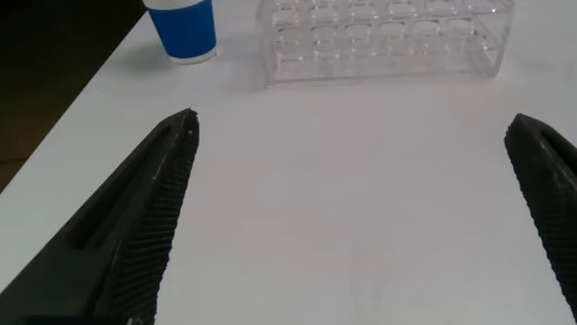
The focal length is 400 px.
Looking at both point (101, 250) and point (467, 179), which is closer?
point (101, 250)

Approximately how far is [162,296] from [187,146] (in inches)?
6.91

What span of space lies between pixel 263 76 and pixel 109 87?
169mm

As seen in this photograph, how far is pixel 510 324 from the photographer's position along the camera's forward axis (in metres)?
0.22

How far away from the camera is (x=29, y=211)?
1.061 feet

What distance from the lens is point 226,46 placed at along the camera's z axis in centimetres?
48.7

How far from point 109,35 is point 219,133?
2.34 m

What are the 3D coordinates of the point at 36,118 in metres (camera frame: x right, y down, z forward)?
(-1.099, -0.194, 1.820)

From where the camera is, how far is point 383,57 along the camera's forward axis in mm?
392

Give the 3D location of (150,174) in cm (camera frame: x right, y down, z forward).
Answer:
(-3.1, 0.3, 9.3)

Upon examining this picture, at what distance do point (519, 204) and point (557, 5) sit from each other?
1.197ft

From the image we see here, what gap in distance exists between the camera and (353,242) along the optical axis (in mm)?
269

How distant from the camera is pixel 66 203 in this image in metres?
0.32

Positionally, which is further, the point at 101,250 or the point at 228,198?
the point at 228,198

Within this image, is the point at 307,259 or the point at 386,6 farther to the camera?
the point at 386,6

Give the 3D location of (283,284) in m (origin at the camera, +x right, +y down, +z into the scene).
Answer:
(-0.003, 0.075, 0.254)

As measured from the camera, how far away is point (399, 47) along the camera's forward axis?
1.260ft

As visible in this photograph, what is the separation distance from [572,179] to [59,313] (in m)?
0.10

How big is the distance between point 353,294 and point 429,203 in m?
0.09

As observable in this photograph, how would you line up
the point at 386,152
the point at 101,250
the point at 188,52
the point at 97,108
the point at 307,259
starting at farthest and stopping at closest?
1. the point at 188,52
2. the point at 97,108
3. the point at 386,152
4. the point at 307,259
5. the point at 101,250

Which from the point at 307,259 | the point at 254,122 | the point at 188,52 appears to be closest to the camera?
the point at 307,259

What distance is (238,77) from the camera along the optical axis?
1.412 feet

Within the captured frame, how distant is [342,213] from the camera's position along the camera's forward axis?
28.7 centimetres
